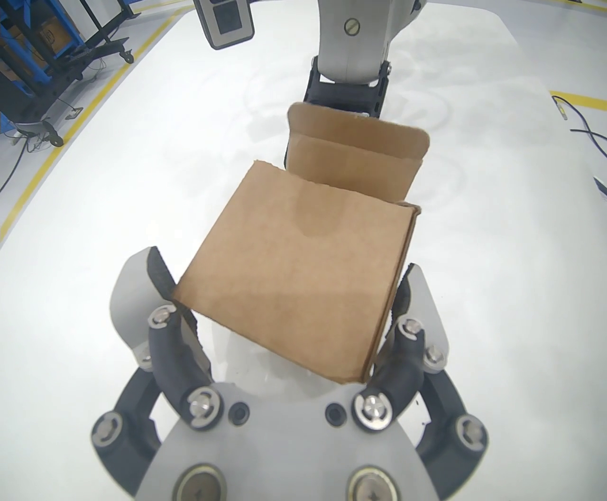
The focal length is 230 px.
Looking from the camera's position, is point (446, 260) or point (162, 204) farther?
point (162, 204)

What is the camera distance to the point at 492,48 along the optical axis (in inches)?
11.15

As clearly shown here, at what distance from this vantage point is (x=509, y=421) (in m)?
0.12

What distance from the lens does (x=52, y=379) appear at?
0.16 metres

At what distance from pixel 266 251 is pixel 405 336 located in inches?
2.45

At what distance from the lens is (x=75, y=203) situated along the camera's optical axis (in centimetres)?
23.3

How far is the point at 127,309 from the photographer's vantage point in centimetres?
8.3

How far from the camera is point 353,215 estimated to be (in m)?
0.10

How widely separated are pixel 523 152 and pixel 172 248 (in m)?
0.34

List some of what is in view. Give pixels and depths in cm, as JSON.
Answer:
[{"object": "carton", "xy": [303, 265], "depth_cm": 9.4}]

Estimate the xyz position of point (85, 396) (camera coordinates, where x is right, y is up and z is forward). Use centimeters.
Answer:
(-14.8, -10.2, 15.1)

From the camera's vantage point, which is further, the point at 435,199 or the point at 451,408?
the point at 435,199

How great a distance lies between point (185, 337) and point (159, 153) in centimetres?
24.8

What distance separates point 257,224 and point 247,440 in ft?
0.26

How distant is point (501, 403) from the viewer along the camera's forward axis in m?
0.13

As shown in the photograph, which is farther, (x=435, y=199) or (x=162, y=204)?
(x=162, y=204)

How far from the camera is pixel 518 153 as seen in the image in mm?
204

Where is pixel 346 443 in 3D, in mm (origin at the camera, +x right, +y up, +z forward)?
(13, -45, 52)
